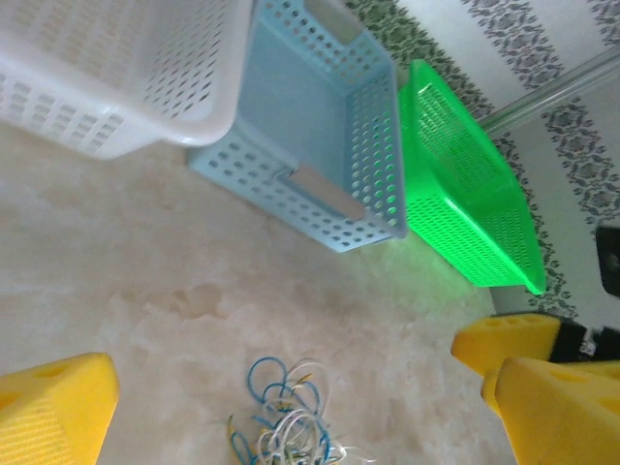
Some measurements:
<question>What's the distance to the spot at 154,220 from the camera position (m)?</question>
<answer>The z-distance from the camera to the spot at 154,220 is 0.282 meters.</answer>
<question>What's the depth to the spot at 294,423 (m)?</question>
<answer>Measured from the camera, the spot at 294,423 is 0.300 meters away.</answer>
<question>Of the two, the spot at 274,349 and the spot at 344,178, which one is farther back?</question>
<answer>Depth comparison of the spot at 274,349 and the spot at 344,178: the farther is the spot at 344,178.</answer>
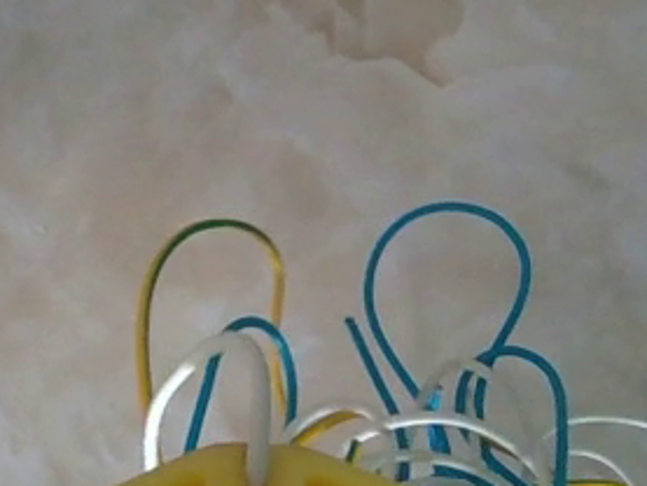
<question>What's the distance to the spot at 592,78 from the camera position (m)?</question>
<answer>The z-distance from the camera to the spot at 592,78 is 0.225 meters.</answer>
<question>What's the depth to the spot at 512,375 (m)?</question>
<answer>Measured from the camera, the spot at 512,375 is 0.217 meters away.</answer>
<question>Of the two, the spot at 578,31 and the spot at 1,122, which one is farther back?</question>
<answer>Depth comparison of the spot at 578,31 and the spot at 1,122: the farther is the spot at 1,122.</answer>
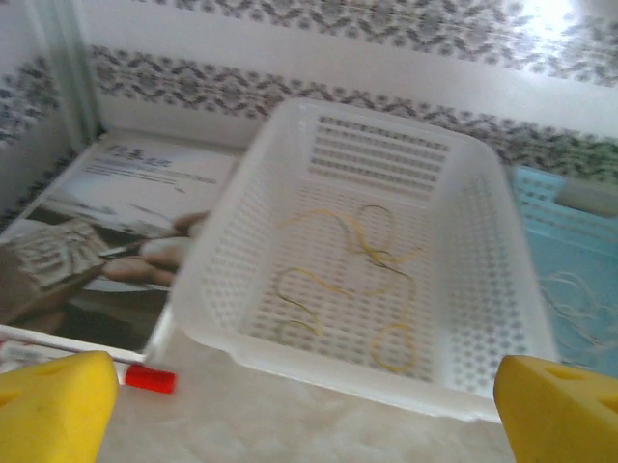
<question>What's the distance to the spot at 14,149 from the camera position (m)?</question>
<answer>The z-distance from the camera to the spot at 14,149 is 0.457 meters.</answer>
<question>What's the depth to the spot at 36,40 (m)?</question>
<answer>Measured from the camera, the spot at 36,40 is 0.461 meters away.</answer>
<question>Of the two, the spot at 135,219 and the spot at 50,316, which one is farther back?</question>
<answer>Depth comparison of the spot at 135,219 and the spot at 50,316: the farther is the spot at 135,219.</answer>
